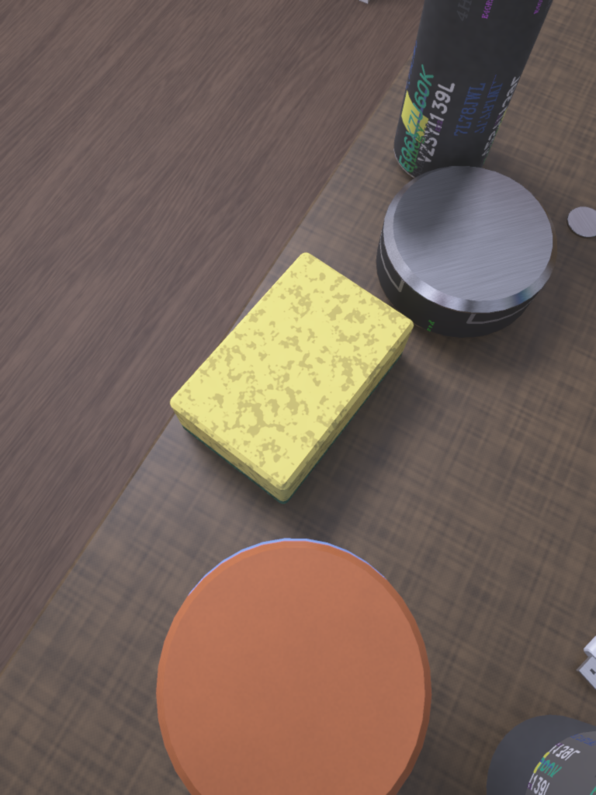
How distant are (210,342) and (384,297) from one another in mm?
725

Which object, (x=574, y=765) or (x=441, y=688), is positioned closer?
(x=574, y=765)

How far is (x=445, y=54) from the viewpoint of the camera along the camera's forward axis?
0.266m

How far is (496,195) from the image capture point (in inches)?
11.69

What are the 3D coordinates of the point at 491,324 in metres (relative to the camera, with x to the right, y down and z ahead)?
(0.094, -0.036, 0.292)

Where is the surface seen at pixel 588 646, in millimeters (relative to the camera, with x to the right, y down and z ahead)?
(123, 105, 254)

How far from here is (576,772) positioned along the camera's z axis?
0.606ft

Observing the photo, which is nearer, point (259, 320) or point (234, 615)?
point (234, 615)

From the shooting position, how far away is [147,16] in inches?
50.34

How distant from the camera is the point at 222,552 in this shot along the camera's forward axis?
0.270 meters

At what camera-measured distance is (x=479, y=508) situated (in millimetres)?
278

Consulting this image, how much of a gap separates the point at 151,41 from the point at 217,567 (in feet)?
4.543

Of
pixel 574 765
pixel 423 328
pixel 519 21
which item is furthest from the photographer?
pixel 423 328

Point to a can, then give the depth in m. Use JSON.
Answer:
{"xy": [465, 251], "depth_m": 0.285}

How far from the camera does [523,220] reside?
0.292m

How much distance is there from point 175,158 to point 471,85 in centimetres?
98.1

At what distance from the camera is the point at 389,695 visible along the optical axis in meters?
0.139
